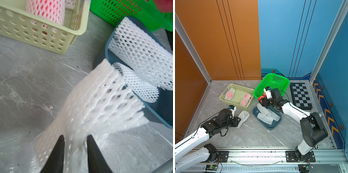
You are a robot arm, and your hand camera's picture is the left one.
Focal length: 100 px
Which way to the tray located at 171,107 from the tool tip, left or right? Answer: right
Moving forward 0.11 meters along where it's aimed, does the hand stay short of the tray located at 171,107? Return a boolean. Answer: true
